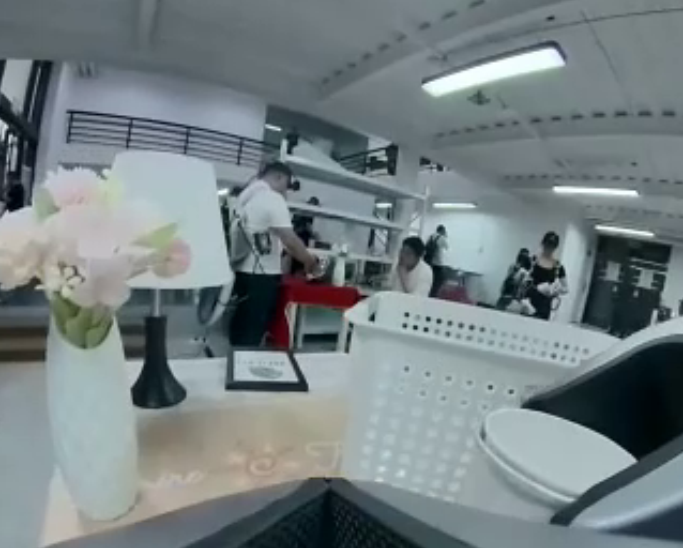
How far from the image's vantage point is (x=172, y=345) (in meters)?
2.593

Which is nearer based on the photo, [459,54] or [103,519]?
[103,519]

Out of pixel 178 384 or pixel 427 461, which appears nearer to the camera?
pixel 427 461

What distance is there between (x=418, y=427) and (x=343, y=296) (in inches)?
86.77

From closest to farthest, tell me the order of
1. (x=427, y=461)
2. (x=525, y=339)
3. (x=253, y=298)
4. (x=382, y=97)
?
1. (x=427, y=461)
2. (x=525, y=339)
3. (x=253, y=298)
4. (x=382, y=97)

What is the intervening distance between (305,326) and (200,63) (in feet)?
9.381

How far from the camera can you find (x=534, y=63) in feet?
6.037

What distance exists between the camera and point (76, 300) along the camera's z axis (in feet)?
0.513

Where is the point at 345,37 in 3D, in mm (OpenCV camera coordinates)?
(57, -2063, 2562)

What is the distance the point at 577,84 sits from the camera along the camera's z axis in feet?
7.927

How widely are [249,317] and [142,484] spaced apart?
197.2 cm

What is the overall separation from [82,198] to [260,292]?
6.655 feet

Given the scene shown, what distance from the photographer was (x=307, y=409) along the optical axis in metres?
0.497

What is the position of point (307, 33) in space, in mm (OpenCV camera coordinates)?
(-269, -2113, 2548)

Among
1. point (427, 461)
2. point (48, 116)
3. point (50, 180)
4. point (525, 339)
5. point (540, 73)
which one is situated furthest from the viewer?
point (48, 116)

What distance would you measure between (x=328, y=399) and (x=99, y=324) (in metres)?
0.426

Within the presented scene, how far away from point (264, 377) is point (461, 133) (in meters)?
4.367

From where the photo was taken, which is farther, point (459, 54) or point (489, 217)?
point (489, 217)

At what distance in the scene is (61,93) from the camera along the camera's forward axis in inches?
168.87

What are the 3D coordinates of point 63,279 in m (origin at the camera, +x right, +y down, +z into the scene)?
(-0.155, -0.002, 0.147)

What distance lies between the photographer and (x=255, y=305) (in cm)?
217.6

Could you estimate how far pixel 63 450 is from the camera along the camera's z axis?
184mm

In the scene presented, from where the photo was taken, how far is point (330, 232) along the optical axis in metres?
4.988
